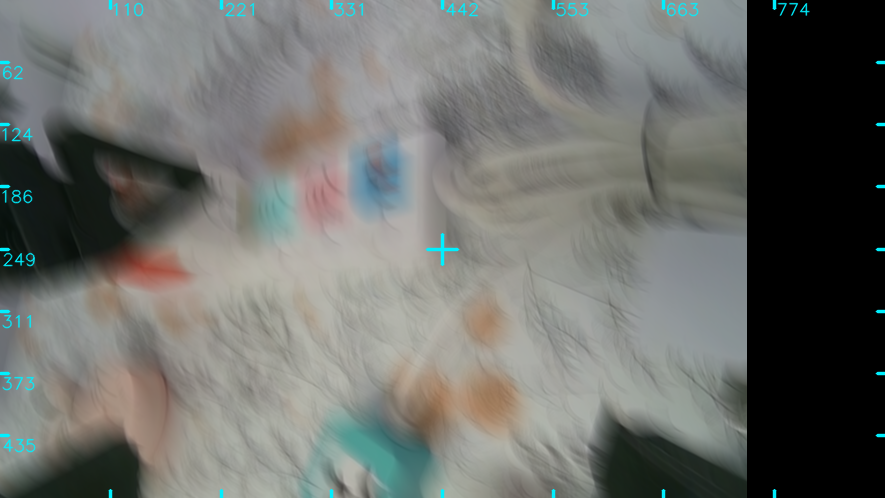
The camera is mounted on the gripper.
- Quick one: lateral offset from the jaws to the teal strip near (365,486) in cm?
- Maybe 0.7 cm left.
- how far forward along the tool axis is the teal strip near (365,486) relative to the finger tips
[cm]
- Approx. 10.2 cm.
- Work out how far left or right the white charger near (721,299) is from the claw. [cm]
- 11.7 cm right.
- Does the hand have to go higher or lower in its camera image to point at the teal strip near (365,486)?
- Head down to aim at the teal strip near (365,486).
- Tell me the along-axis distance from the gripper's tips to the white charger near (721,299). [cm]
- 8.2 cm forward.
